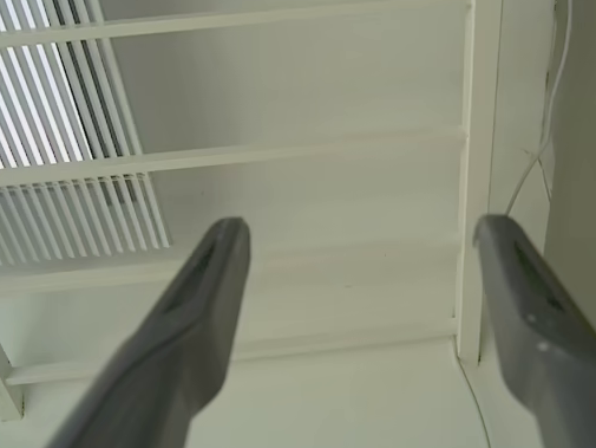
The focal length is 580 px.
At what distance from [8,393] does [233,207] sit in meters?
0.520

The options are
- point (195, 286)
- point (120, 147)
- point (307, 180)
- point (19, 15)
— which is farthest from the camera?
point (307, 180)

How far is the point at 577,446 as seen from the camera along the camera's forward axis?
0.067m

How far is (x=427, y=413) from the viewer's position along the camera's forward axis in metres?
1.045

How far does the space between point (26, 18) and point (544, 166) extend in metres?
0.856

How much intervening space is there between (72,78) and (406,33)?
535 mm

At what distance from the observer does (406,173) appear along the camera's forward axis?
3.592ft

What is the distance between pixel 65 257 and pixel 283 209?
401 millimetres

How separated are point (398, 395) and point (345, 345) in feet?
0.441

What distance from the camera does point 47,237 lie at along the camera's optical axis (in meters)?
1.041

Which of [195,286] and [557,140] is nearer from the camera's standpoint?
[195,286]

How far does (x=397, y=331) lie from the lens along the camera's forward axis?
1031mm

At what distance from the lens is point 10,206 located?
0.995m

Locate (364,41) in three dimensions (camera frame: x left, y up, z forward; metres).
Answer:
(-0.113, 0.311, 0.974)

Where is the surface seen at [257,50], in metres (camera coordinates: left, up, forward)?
(0.068, 0.296, 0.981)

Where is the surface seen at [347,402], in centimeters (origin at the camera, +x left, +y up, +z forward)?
(-9.0, -31.9, 105.5)

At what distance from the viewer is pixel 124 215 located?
102.7 cm

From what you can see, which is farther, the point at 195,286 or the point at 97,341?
the point at 97,341

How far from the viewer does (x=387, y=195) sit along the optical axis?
1.114m

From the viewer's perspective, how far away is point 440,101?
1.035 m

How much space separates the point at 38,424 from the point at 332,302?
0.589 m

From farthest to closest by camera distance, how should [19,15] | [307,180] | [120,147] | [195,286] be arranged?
[307,180], [120,147], [19,15], [195,286]
